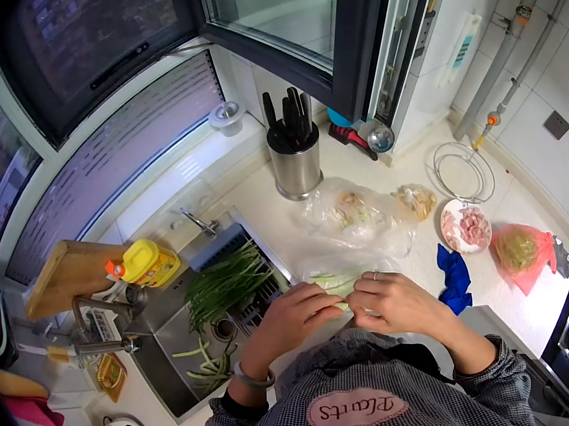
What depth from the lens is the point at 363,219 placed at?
68.4cm

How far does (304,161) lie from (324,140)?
265 millimetres

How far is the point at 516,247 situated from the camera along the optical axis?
49.9 cm

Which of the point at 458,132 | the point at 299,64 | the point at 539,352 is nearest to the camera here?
the point at 299,64

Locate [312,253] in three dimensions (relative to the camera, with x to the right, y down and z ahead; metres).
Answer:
(0.079, 0.118, 0.717)

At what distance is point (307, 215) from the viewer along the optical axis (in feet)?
1.966

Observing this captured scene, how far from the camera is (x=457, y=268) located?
60.3 cm

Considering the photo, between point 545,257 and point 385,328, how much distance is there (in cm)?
66.6

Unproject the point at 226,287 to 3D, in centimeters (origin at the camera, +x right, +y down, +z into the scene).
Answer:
(-18.4, 22.4, 73.7)

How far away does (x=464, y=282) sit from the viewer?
1.938 ft

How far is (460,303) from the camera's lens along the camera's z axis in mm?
568

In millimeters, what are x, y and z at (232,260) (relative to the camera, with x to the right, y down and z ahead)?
(-168, 149, 783)

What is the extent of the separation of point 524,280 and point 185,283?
114.5cm

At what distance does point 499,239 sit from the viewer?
0.568m

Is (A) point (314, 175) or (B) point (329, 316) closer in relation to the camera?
(B) point (329, 316)

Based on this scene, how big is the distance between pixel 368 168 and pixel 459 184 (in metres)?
0.355

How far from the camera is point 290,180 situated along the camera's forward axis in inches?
29.49

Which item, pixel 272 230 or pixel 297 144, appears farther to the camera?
pixel 272 230

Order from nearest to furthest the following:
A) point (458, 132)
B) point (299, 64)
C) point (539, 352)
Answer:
point (299, 64) < point (539, 352) < point (458, 132)

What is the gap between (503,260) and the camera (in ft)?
1.820

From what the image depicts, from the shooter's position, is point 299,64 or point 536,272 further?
point 536,272

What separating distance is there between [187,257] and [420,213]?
30.69 inches

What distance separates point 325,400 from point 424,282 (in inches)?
20.57
